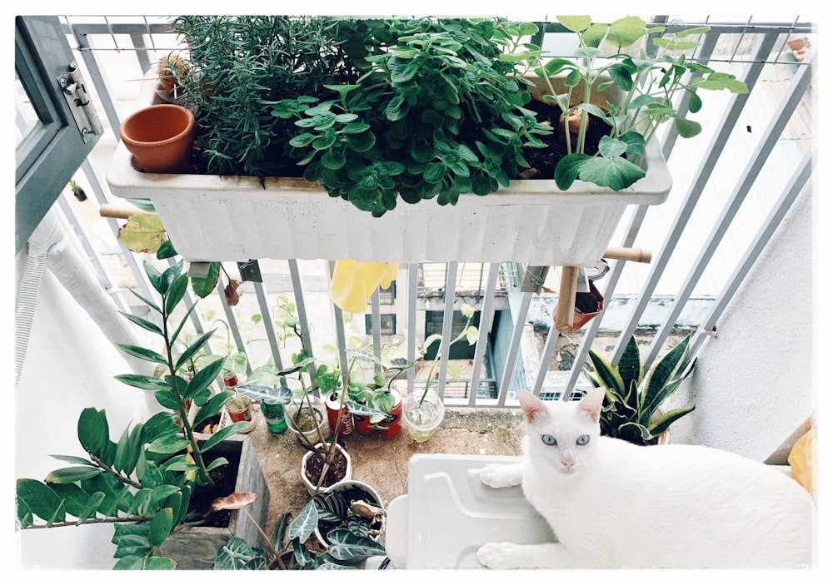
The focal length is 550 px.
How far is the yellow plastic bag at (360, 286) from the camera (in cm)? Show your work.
Endpoints: (331, 279), (396, 279)
Actual size: about 11.8 cm
Apparent size = 396 - 331 = 65 px
Depth = focal length * actual size / apparent size = 550 * 11.8 / 65 = 99.8 cm
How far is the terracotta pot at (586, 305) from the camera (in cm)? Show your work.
Endpoints: (572, 328), (603, 298)
Actual size: about 8.1 cm
Apparent size = sqrt((603 - 572)^2 + (328 - 298)^2) = 43 px
Depth = focal length * actual size / apparent size = 550 * 8.1 / 43 = 103.6 cm
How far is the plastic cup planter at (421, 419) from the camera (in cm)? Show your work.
Endpoints: (421, 389), (421, 443)
Actual size: about 16.2 cm
Apparent size = 443 - 389 = 54 px
Depth = focal length * actual size / apparent size = 550 * 16.2 / 54 = 165.0 cm
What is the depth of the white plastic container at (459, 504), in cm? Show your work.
Endpoints: (384, 535), (554, 535)
Actual size: about 31.9 cm
Apparent size = 554 - 384 = 170 px
Depth = focal length * actual size / apparent size = 550 * 31.9 / 170 = 103.2 cm
